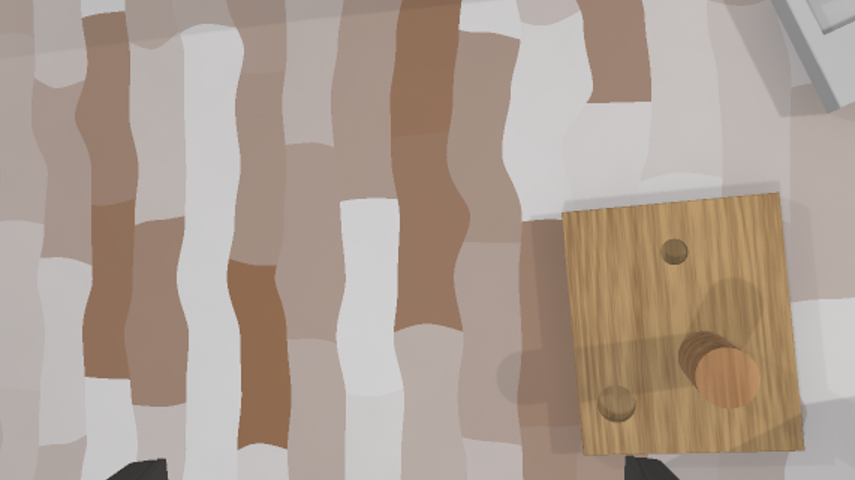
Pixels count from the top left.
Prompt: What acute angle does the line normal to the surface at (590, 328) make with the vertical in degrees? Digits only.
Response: 0

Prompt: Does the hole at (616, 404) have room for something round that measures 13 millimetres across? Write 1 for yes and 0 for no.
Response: 1

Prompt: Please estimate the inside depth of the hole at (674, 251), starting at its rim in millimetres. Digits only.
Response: 6

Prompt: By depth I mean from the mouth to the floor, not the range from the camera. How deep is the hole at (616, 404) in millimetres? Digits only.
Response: 6

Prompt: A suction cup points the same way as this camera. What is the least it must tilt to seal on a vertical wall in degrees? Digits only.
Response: 76

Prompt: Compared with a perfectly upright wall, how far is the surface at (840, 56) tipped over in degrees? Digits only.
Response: 90

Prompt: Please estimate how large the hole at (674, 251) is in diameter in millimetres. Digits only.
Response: 13

